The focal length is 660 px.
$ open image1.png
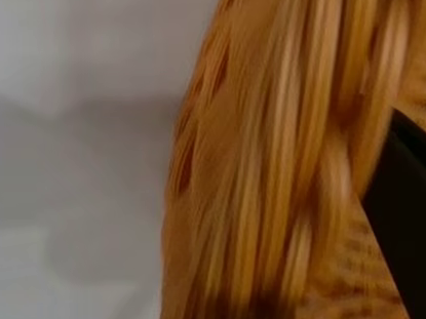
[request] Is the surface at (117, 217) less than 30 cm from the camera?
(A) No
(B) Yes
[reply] (B) Yes
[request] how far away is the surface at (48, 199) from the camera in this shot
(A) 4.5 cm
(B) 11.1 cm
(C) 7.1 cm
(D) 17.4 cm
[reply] (D) 17.4 cm
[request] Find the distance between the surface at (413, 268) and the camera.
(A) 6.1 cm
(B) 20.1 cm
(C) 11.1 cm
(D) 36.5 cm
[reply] (C) 11.1 cm
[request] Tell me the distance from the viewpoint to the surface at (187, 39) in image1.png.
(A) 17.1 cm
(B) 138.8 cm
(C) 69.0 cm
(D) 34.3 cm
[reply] (A) 17.1 cm
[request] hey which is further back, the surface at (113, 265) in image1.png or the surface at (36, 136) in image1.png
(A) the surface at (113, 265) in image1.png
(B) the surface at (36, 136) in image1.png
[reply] (A) the surface at (113, 265) in image1.png
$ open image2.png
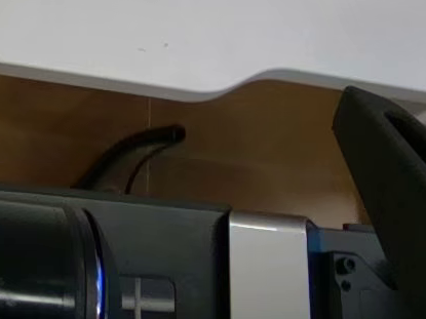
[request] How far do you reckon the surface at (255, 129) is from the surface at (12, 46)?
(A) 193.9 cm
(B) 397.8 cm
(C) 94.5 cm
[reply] (C) 94.5 cm
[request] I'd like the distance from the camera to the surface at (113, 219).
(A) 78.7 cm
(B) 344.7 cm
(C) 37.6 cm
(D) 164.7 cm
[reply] (C) 37.6 cm
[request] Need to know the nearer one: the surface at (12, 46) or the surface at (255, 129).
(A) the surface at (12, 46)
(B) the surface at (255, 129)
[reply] (A) the surface at (12, 46)
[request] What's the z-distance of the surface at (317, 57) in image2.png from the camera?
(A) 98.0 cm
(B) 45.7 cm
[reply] (B) 45.7 cm
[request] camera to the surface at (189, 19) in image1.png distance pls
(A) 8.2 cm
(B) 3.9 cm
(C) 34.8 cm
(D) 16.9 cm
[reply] (D) 16.9 cm
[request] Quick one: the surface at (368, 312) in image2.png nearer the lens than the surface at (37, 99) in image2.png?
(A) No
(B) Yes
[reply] (B) Yes
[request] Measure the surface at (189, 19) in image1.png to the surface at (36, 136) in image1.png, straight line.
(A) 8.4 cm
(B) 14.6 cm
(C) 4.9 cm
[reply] (C) 4.9 cm
